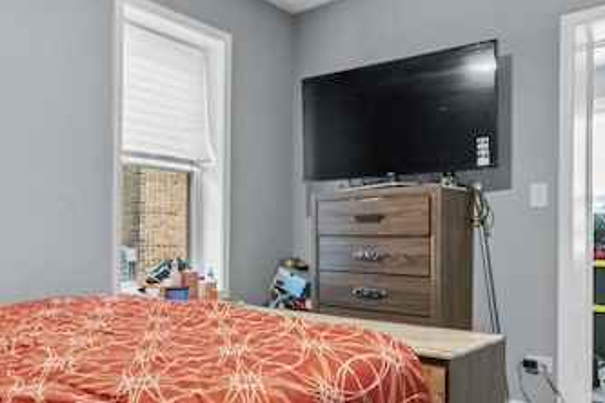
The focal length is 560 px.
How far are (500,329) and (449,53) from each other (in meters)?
1.49

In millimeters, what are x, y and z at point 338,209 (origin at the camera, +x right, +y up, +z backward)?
(191, -53, -3148)

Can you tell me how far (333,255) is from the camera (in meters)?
3.16

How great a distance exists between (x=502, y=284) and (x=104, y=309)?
214cm

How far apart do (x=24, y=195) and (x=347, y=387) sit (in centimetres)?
186

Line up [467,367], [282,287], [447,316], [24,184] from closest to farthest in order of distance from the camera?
[467,367]
[24,184]
[447,316]
[282,287]

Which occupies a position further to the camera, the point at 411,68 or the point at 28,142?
the point at 411,68

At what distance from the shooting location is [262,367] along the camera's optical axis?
107 centimetres

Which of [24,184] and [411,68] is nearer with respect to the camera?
[24,184]

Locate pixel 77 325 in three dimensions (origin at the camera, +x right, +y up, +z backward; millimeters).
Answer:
(-625, -345, -1467)

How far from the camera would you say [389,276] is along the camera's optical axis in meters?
2.91

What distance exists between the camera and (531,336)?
9.71ft

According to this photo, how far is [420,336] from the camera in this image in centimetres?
157

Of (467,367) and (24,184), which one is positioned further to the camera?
(24,184)

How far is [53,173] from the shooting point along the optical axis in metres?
2.48

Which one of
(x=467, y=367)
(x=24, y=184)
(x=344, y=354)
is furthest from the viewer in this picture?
(x=24, y=184)

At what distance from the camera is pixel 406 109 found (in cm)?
323

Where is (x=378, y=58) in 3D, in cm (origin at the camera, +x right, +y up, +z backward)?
(46, 88, -362)

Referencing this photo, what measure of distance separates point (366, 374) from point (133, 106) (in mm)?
2355

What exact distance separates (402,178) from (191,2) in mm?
1603

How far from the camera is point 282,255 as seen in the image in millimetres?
3837

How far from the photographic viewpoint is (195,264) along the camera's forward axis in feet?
11.4

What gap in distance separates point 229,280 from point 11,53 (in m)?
1.75
